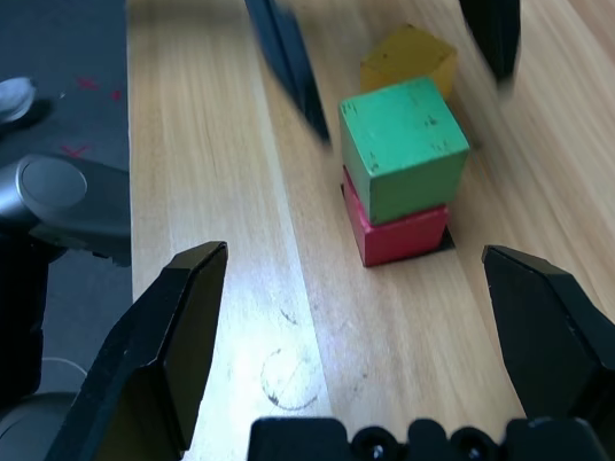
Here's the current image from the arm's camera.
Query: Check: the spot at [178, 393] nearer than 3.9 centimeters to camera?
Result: No
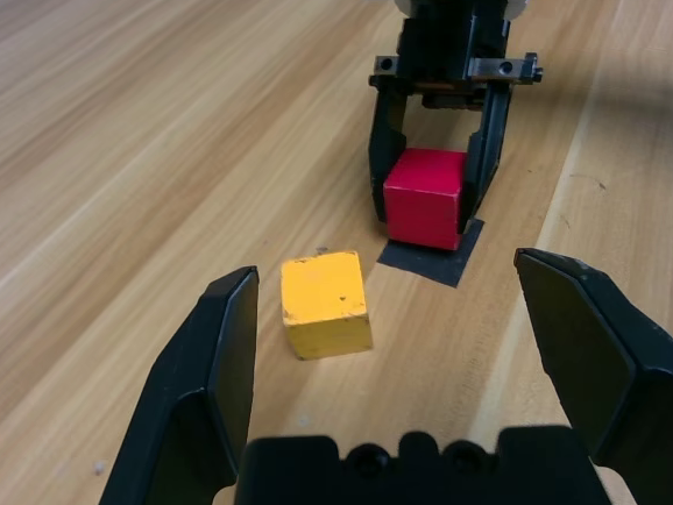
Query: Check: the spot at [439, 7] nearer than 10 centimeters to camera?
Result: No
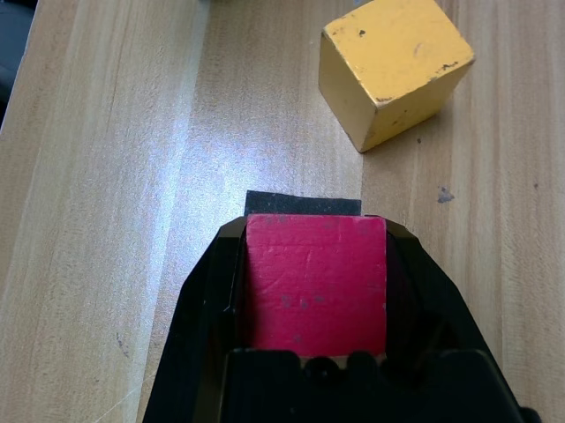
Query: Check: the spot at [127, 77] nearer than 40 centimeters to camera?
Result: Yes
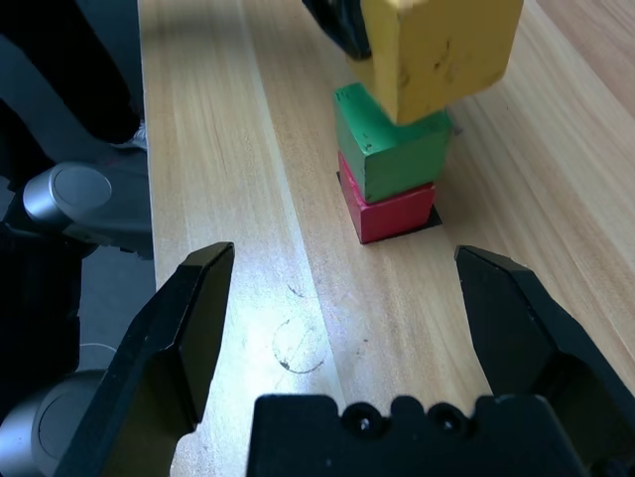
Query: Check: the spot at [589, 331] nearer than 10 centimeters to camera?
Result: No
